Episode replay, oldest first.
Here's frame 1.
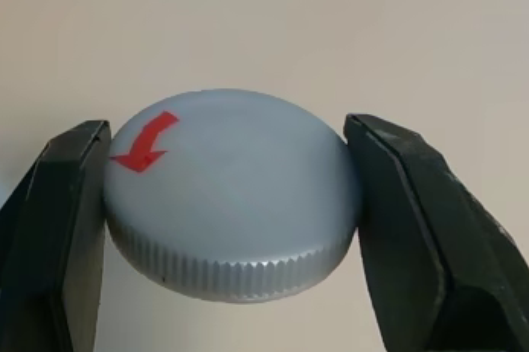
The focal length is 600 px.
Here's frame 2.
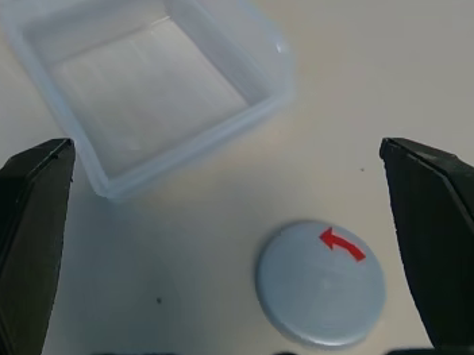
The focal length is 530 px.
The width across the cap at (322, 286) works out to 5.4 cm.
